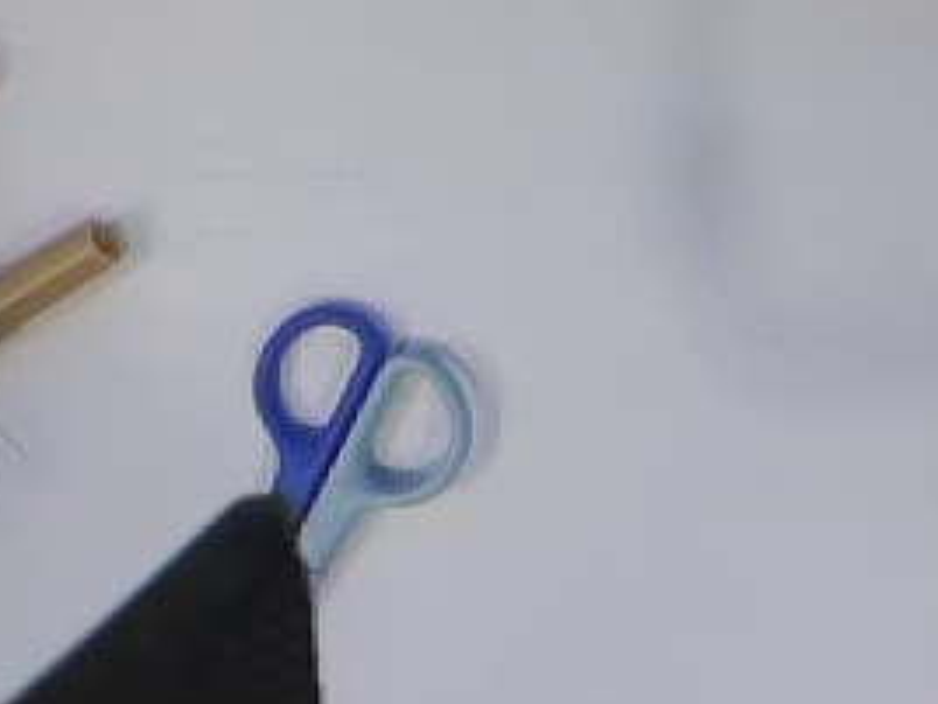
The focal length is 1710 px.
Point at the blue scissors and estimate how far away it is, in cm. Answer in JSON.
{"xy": [337, 478], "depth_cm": 38.4}
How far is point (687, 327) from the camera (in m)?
0.38
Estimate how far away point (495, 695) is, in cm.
38.4
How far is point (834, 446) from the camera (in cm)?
37.0
